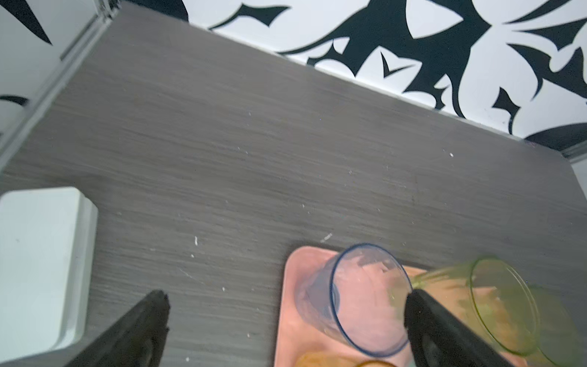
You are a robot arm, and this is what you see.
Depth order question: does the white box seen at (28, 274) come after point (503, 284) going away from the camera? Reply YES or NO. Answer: NO
